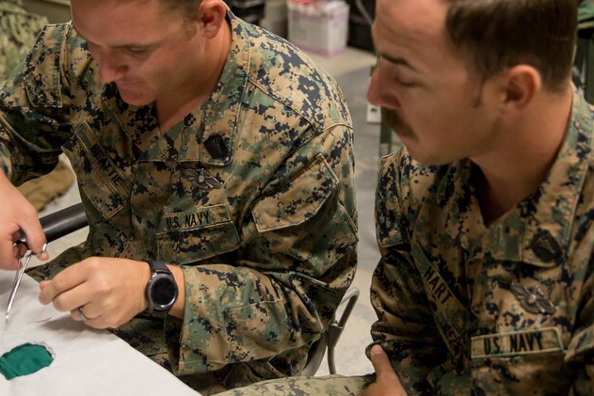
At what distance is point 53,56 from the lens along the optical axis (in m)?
1.44

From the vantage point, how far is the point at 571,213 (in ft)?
3.06

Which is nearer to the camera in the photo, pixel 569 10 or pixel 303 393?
pixel 569 10

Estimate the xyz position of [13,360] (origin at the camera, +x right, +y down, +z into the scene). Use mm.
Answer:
(-350, 201, 1010)

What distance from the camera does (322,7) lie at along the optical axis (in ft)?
15.7

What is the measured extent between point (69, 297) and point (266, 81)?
46cm

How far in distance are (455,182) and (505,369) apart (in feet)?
0.81

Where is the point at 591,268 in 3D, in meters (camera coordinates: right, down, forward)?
(0.33, 0.08, 0.92)

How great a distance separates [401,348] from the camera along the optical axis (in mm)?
1221

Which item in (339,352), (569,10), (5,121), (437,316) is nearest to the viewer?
(569,10)

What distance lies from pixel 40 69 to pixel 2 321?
53 cm

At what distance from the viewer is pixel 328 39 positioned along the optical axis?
4.84 metres

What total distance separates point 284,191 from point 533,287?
16.6 inches

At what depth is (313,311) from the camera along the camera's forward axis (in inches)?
49.6

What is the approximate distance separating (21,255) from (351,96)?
3224 mm

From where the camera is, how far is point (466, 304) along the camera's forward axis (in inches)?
43.0

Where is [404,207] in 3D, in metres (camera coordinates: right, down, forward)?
(0.15, 0.01, 1.16)

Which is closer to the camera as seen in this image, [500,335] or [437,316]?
[500,335]

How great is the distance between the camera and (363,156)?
142 inches

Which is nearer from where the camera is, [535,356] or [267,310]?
[535,356]

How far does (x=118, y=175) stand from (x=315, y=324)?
42 cm

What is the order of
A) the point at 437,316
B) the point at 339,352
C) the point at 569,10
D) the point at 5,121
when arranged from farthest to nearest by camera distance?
the point at 339,352 → the point at 5,121 → the point at 437,316 → the point at 569,10

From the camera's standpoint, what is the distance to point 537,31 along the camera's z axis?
86 centimetres
